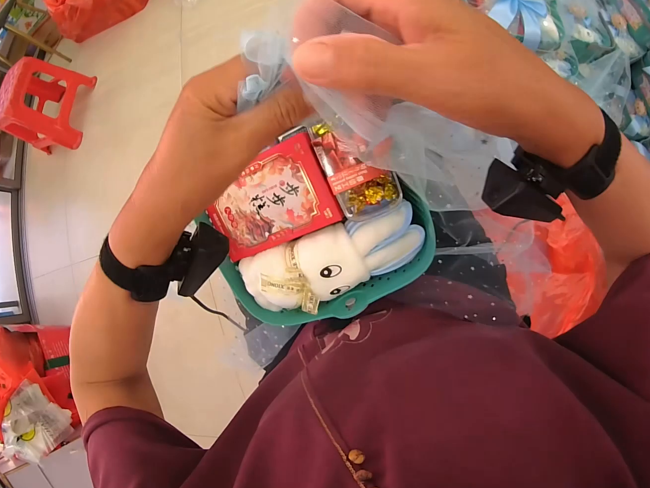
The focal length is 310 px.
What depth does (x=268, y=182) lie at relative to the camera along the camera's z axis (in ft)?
0.992

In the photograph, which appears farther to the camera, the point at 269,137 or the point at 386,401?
the point at 386,401

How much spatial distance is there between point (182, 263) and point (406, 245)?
0.222 metres

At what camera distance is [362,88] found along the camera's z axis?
111 millimetres

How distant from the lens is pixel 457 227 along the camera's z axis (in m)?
0.369

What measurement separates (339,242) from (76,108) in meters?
1.426

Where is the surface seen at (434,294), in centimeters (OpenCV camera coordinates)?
(12.2, 5.7, 32.5)

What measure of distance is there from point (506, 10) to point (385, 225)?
1.364ft

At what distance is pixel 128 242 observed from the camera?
171mm

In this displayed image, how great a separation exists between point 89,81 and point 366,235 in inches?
57.32

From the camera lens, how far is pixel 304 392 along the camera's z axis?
8.82 inches

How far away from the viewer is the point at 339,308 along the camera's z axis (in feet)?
1.081

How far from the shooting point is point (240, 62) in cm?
14.2

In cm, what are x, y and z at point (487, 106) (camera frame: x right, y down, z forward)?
(6.7, -5.5, 10.3)

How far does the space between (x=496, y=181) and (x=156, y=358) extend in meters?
0.472

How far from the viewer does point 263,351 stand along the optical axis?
0.444 metres

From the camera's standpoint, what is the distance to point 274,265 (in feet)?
1.052

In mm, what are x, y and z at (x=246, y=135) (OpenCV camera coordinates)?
(-44, -60, 159)

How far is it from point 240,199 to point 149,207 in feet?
0.510
